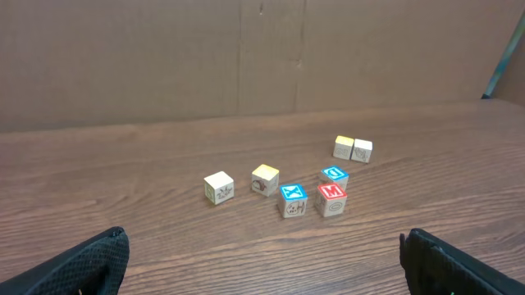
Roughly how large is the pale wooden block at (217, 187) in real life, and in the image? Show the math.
Real span ≈ 4.4 cm
Endpoints: (205, 194), (233, 180)
Span in the image = √((233 − 205)² + (194 − 180)²) = 31 px
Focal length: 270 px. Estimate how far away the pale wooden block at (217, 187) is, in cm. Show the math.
Depth = focal length × real span / span in the image = 270 × 4.4 / 31 = 38.3 cm
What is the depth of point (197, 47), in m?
0.543
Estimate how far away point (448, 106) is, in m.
0.773
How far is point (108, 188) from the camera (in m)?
0.380
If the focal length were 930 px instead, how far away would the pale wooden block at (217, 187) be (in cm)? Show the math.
Depth = focal length × real span / span in the image = 930 × 4.4 / 31 = 132.0 cm
